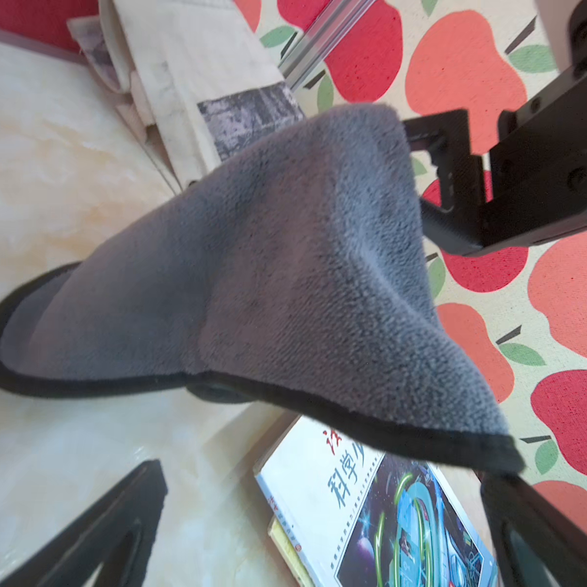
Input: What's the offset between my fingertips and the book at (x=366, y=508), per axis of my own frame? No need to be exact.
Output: right: 1 inch, down: 7 inches and forward: 4 inches
